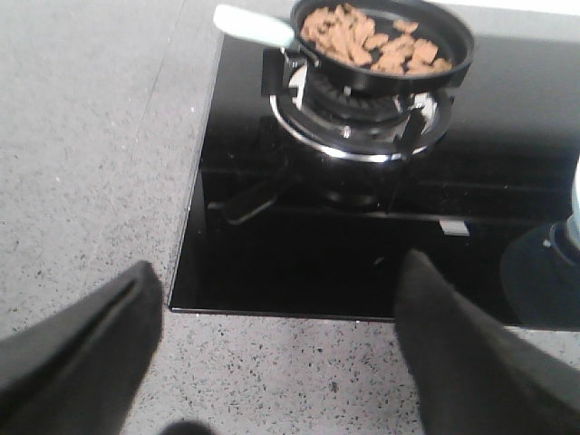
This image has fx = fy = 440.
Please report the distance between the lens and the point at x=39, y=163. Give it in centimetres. 37 cm
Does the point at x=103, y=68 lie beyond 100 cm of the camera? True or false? false
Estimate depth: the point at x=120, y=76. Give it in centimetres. 46 cm
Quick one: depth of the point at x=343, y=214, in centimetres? 36 cm
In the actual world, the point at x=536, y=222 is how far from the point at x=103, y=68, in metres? 0.44 m
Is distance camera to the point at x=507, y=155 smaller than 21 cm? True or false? false
